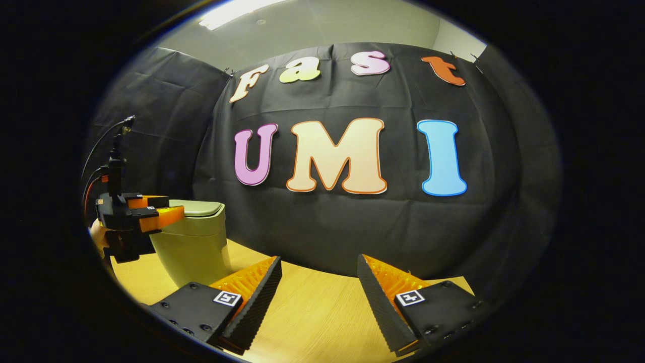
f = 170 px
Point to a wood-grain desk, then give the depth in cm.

312,322, 27 cm

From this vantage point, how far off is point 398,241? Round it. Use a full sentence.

The distance between the camera and point 398,241 comes out to 47 cm.

